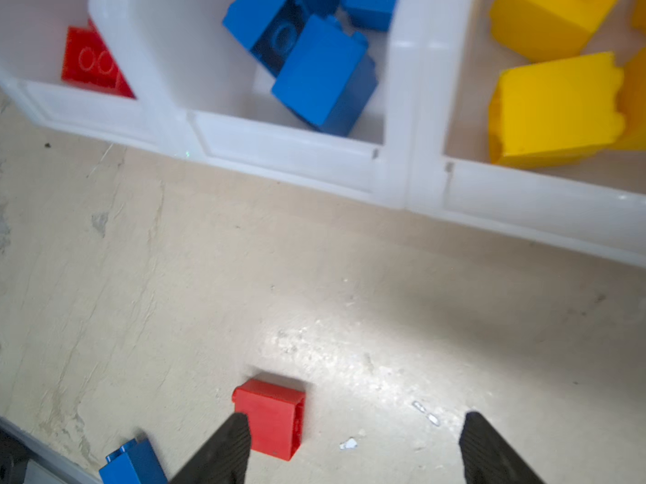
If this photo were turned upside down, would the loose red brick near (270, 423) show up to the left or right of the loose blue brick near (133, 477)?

left

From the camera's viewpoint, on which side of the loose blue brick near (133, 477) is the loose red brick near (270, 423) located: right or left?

right

